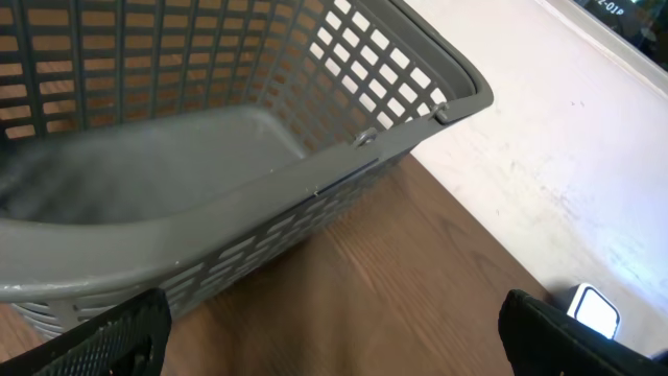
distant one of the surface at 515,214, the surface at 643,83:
the surface at 515,214
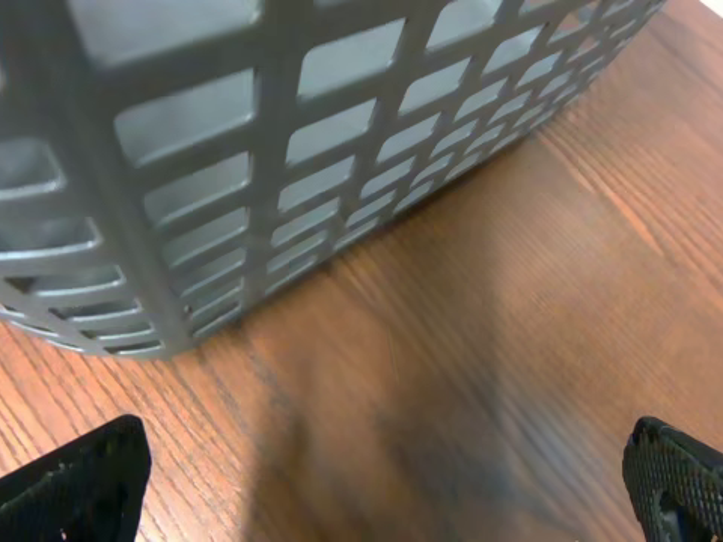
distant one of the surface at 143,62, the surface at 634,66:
the surface at 634,66
